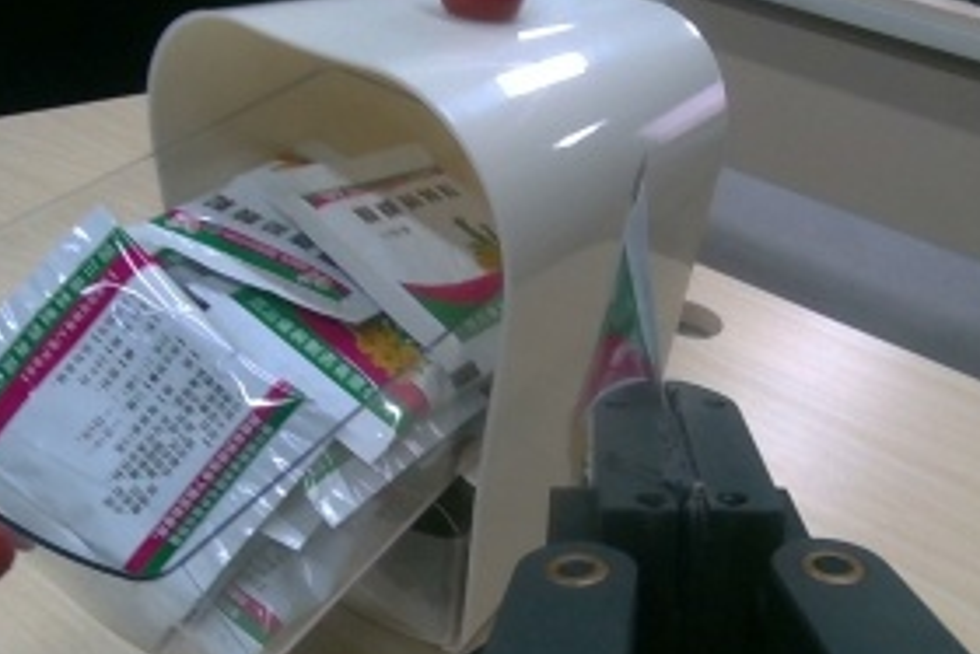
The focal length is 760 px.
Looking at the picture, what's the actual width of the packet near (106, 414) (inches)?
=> About 3.0 inches.
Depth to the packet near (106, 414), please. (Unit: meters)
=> About 0.175 meters.
